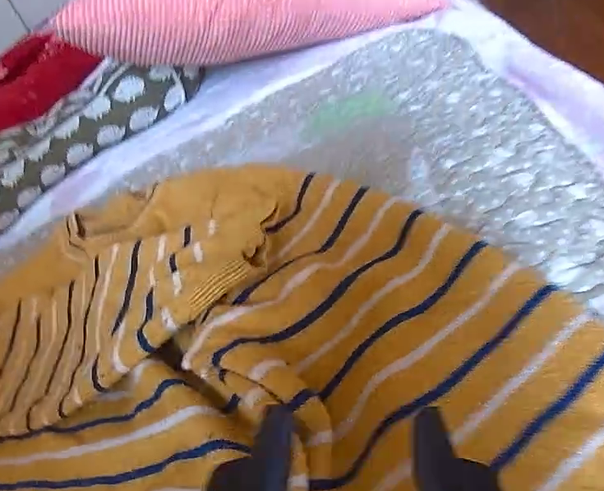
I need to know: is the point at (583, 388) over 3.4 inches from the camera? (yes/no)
yes
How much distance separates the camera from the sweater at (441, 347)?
8.0 inches
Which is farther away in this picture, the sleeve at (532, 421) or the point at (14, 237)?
the point at (14, 237)
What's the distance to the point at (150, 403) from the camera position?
9.9 inches
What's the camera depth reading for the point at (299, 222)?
11.9 inches
